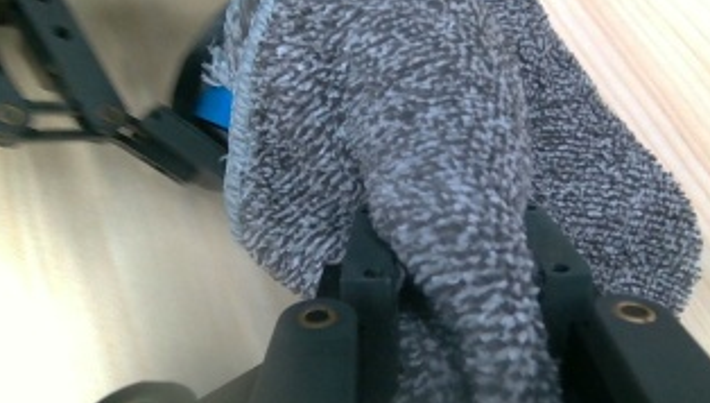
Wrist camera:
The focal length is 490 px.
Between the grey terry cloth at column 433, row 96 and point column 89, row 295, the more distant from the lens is point column 89, row 295.
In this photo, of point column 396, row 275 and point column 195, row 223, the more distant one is point column 195, row 223.
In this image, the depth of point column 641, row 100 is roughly 19 centimeters.
